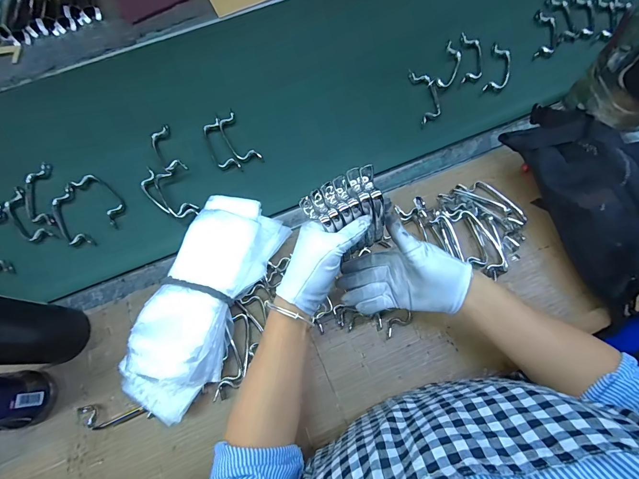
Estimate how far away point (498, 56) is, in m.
0.621
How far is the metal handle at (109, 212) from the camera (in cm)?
55.9
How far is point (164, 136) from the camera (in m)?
0.571
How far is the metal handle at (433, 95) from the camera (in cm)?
61.0
